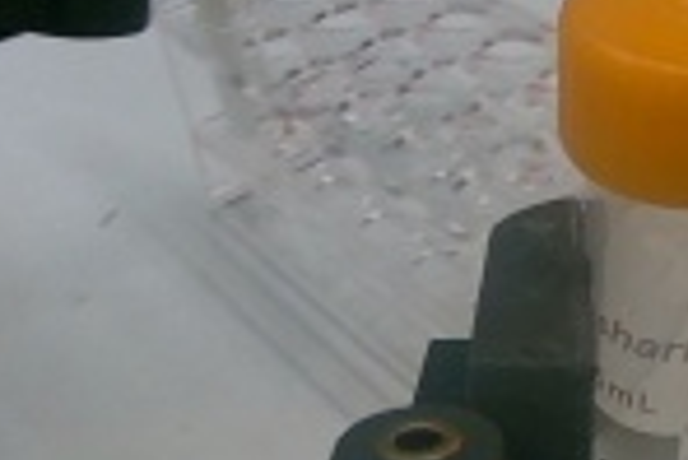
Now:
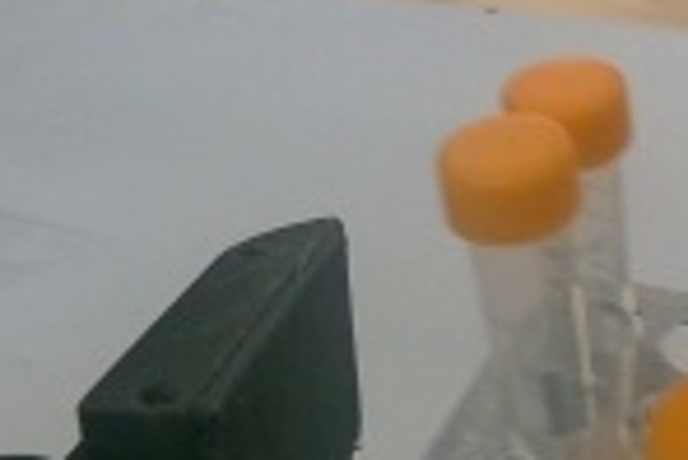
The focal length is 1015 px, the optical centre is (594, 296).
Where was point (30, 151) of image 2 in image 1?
out of view
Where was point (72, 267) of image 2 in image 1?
out of view
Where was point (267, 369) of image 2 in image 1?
on the gripper
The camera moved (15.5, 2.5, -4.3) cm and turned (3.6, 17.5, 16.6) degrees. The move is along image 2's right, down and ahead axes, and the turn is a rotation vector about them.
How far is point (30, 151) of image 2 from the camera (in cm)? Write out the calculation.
In image 1: out of view, so can't triangulate
Depth by eye ~ 41.3 cm
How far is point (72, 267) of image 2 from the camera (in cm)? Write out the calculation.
In image 1: out of view, so can't triangulate
Depth by eye ~ 34.9 cm
